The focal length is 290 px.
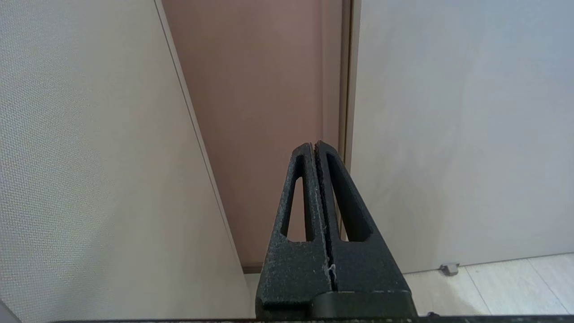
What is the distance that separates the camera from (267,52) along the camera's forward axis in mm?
541

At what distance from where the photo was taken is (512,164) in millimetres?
636

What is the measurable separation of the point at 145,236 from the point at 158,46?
0.244m

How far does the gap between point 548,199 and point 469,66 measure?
45.4cm

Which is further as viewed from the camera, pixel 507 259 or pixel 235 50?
pixel 507 259

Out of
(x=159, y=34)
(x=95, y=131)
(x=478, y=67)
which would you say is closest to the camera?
(x=95, y=131)

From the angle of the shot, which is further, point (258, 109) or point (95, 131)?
point (258, 109)

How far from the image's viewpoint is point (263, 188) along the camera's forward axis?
0.733 metres

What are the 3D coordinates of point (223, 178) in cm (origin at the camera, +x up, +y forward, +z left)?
(-3.1, 71.9, 15.9)

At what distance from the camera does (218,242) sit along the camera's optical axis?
58.1 cm

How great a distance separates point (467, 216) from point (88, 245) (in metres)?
0.795

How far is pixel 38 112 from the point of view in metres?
0.197

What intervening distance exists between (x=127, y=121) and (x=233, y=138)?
355 millimetres

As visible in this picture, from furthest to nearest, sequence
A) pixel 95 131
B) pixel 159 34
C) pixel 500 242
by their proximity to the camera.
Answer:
pixel 500 242 → pixel 159 34 → pixel 95 131

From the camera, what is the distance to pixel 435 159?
0.622 meters

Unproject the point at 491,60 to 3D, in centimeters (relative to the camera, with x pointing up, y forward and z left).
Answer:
(18.1, 49.8, -35.1)

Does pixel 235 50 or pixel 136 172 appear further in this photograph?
pixel 235 50

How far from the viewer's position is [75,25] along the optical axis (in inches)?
9.38

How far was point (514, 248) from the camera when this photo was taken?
82.3 centimetres

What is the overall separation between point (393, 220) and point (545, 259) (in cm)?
52.8

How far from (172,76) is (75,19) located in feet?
0.588

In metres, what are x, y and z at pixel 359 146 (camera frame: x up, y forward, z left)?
(0.039, 0.600, -0.148)

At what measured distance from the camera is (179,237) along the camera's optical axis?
1.318ft
